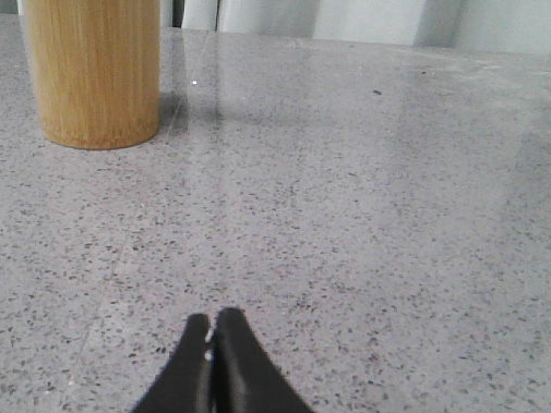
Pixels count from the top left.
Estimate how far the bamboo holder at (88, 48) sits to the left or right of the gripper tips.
Left by 76 millimetres.
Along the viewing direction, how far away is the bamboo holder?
307 millimetres.
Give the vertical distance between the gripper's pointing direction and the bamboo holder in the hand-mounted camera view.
Up by 47 millimetres.
